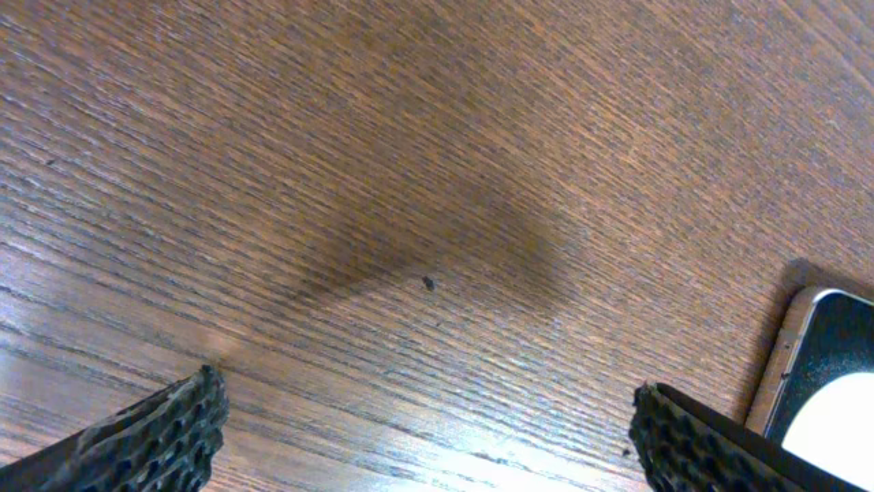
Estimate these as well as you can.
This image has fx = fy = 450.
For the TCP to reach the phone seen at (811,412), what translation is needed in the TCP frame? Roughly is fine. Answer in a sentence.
Move 0.11 m right, 0.03 m down and 0.03 m forward.
